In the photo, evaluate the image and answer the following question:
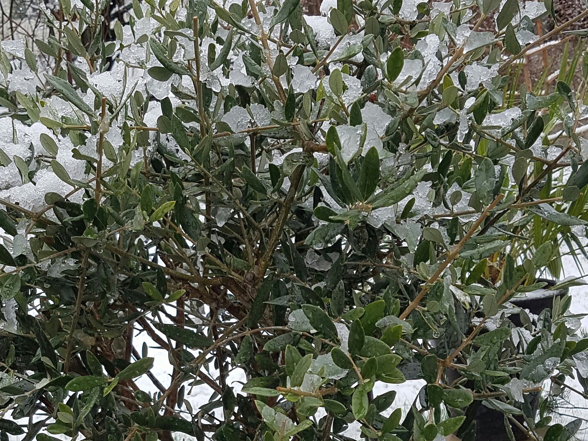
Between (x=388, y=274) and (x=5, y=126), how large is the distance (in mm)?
573

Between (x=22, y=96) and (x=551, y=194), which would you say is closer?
(x=22, y=96)

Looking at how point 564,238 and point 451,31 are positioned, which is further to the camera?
point 564,238

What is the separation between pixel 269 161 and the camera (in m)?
0.98

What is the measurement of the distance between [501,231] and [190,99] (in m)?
0.46

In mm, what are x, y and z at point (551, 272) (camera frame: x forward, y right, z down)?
(2333, 808, 161)

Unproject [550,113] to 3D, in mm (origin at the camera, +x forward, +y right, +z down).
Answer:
(922, 321, -134)

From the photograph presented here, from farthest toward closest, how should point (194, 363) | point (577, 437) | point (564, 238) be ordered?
1. point (577, 437)
2. point (564, 238)
3. point (194, 363)

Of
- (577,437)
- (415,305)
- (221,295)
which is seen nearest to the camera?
(415,305)

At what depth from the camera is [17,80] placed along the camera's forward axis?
104cm

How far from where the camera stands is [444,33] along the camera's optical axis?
3.26 ft

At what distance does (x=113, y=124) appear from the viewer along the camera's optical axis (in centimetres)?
84

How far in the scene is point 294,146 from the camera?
3.33 feet

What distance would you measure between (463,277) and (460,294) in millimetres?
240

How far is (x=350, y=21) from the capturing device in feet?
2.91

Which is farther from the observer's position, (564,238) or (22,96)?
(564,238)

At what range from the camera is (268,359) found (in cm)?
87

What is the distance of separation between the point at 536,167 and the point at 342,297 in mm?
934

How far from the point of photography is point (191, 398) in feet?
9.94

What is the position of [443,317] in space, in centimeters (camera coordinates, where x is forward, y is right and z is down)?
(98, 20, 13)

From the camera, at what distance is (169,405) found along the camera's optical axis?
119cm

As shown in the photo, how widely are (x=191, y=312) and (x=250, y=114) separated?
37cm

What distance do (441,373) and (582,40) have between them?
0.57m
